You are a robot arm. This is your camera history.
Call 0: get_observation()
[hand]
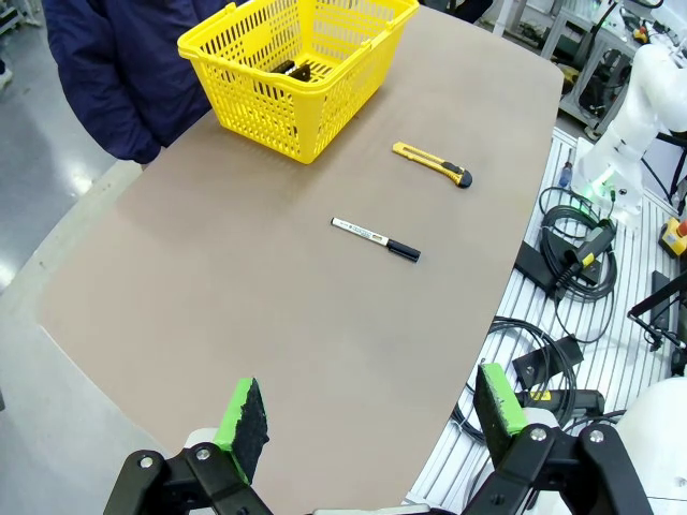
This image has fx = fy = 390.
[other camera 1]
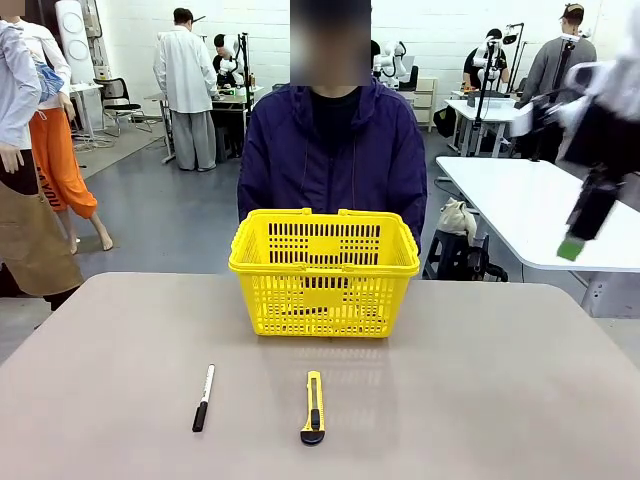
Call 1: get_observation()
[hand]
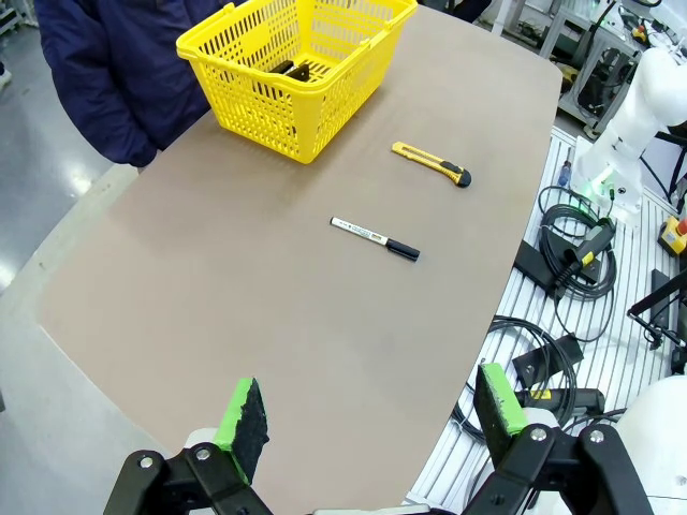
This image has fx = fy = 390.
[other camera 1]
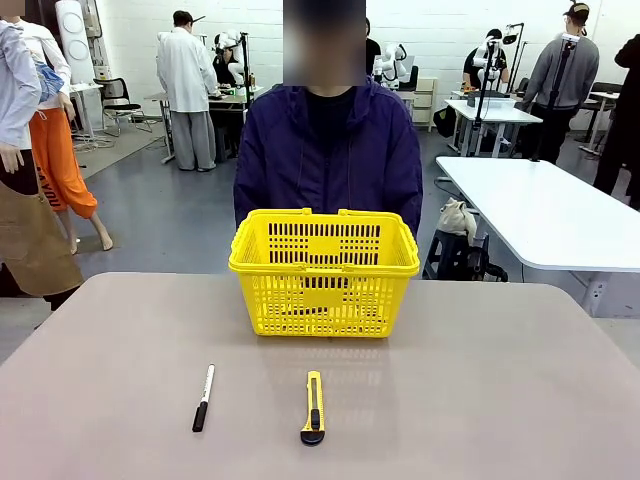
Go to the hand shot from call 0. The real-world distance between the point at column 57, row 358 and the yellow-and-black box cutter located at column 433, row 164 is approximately 154 cm.
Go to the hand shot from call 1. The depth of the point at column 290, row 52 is 71 cm.
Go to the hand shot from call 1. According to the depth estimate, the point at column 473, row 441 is 56 cm from the camera.
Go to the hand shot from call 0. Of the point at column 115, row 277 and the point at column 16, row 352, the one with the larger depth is the point at column 16, row 352.
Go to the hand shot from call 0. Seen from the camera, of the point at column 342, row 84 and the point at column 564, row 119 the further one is the point at column 564, row 119.
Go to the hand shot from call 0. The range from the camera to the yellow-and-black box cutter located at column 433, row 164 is 63 cm.
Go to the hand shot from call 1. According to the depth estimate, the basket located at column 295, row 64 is 73 cm from the camera.
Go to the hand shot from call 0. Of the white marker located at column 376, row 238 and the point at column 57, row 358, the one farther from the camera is the point at column 57, row 358.
